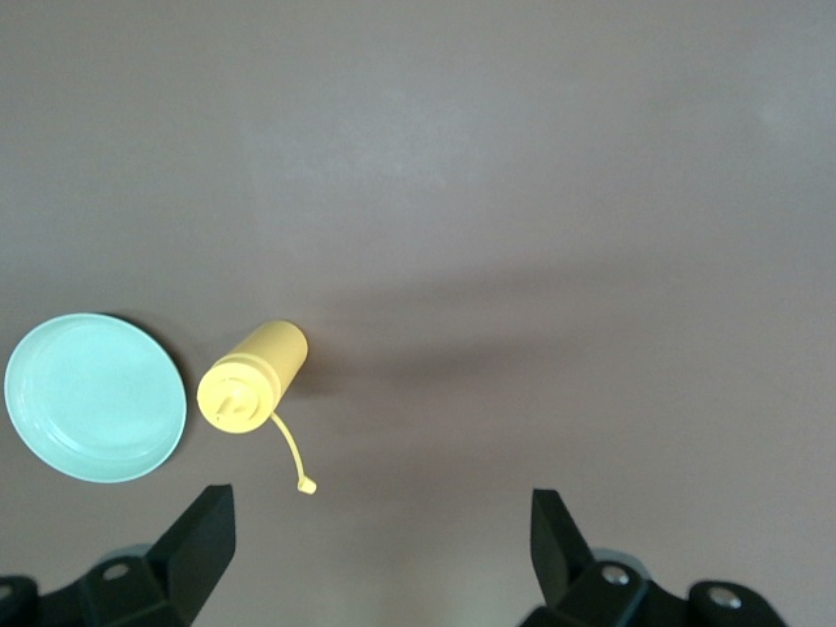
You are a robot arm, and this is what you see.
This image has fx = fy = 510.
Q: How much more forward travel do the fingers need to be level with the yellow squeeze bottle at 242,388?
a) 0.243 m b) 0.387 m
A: a
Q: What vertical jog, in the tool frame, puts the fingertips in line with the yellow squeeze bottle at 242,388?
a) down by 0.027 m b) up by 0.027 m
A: a
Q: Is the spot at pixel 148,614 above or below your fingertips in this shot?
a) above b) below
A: b
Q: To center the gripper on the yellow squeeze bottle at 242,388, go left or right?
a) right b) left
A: b
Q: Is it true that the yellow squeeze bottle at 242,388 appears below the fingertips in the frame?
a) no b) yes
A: a
